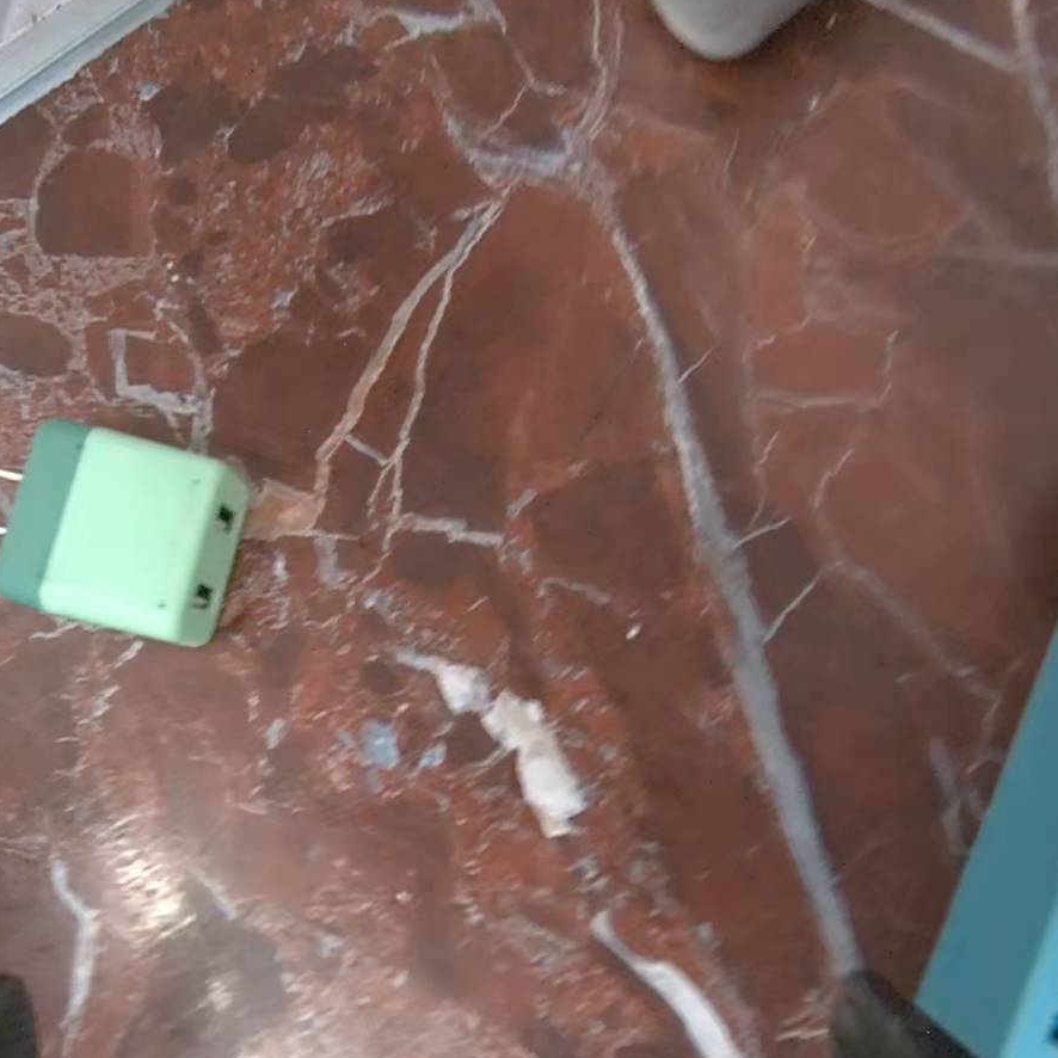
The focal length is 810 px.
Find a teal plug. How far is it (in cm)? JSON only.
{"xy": [120, 529], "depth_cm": 18.1}
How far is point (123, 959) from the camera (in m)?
0.191
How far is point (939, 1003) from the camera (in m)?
0.164
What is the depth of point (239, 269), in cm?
21.8
